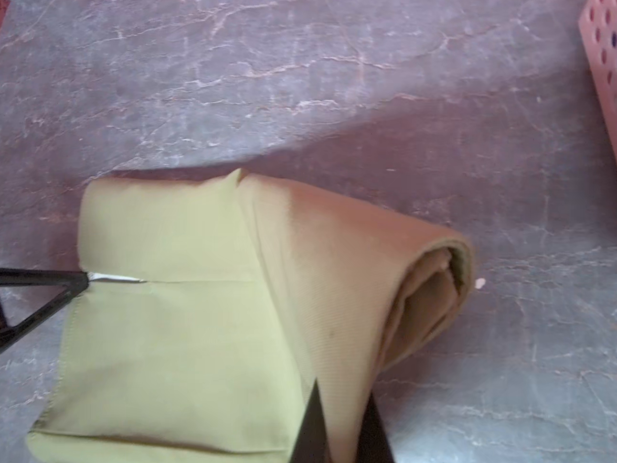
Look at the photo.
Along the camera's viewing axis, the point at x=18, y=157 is 41.3 cm out.
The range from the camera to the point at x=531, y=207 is 20.6 cm.
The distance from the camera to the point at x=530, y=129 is 21.2 cm.
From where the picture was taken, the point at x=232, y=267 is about 26.5 cm away.
